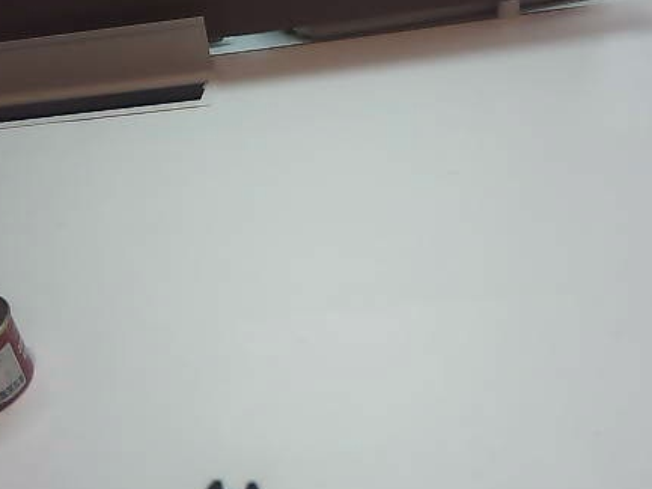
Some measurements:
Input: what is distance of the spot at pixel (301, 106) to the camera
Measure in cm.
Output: Estimated at 60 centimetres.
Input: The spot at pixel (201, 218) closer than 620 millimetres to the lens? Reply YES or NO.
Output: YES
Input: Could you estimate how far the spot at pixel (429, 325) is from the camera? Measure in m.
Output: I'd say 0.34 metres.
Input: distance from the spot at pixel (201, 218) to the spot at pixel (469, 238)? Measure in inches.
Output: That's roughly 7 inches.
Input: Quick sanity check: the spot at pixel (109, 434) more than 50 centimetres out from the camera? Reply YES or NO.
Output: NO
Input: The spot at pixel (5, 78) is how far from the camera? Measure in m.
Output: About 0.73 metres.
